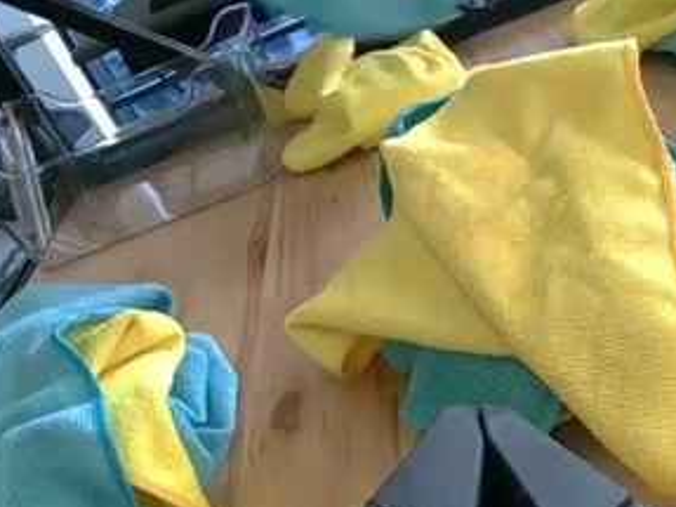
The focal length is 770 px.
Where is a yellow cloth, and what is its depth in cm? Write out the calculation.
Pixel: (411, 71)
Opposite edges: (284, 159), (444, 46)
Apparent size = sqrt((444 - 284)^2 + (159 - 46)^2) = 196 px
True size: about 15.4 cm
Depth = focal length * true size / apparent size = 770 * 15.4 / 196 = 60.5 cm
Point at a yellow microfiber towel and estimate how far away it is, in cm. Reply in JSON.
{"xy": [651, 1], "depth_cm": 51.6}
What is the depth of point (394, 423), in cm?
34.2
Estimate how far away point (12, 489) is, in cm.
29.0
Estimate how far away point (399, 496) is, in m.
0.077
